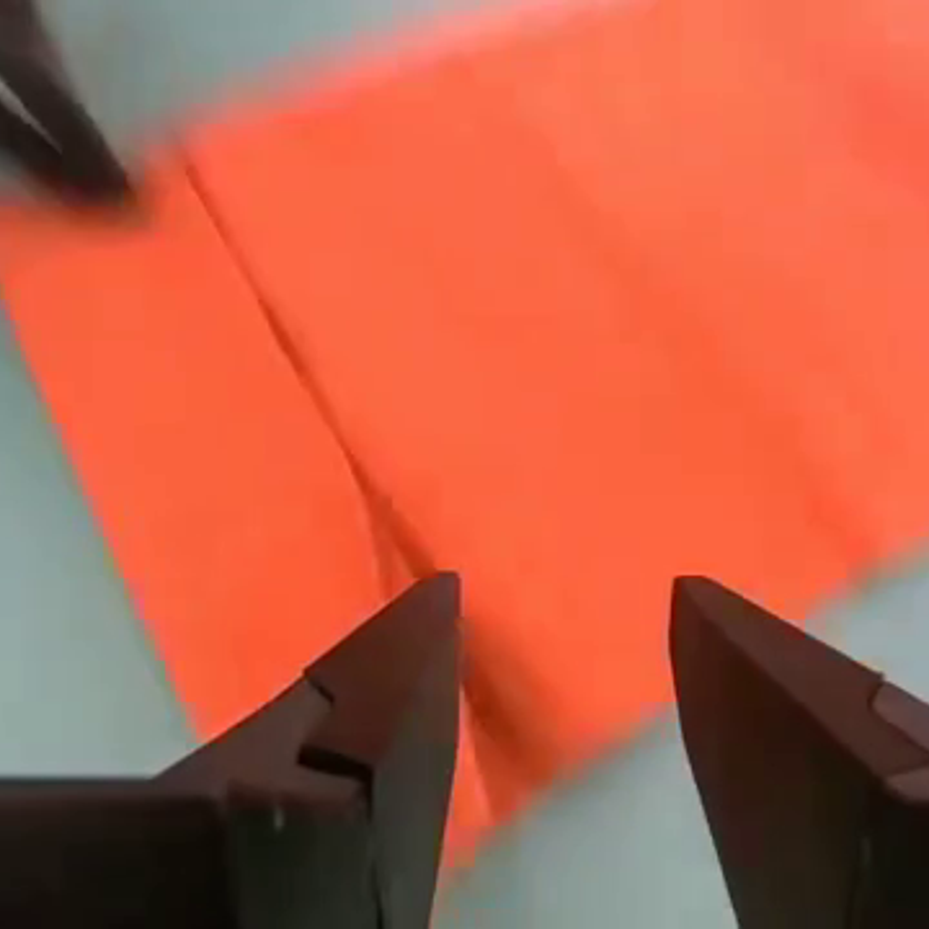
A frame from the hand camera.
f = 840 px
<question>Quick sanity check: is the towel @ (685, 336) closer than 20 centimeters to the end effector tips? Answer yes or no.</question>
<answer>Yes.</answer>
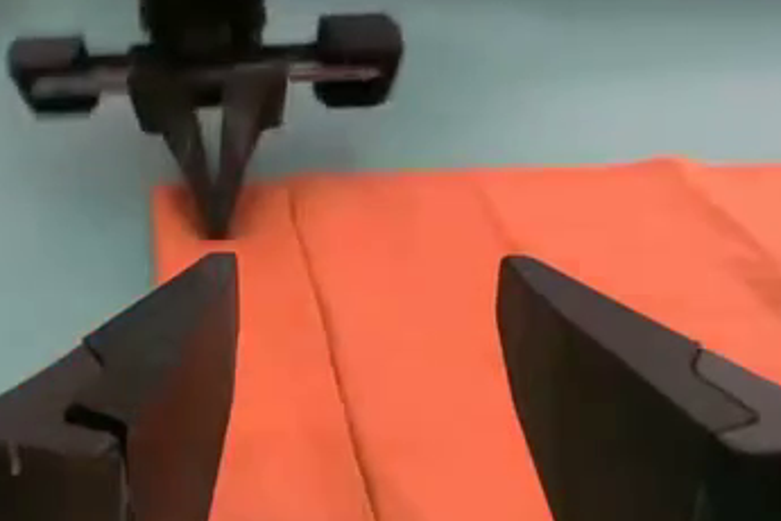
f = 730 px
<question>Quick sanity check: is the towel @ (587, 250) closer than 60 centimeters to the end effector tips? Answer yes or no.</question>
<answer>Yes.</answer>
